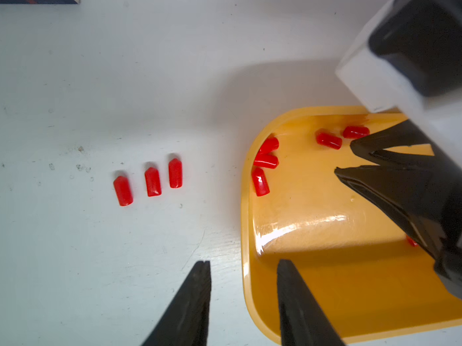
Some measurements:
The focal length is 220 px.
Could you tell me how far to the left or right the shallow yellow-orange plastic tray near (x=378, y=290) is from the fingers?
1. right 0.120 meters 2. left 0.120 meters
1
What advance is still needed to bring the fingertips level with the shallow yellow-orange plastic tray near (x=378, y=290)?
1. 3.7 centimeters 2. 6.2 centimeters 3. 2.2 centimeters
2
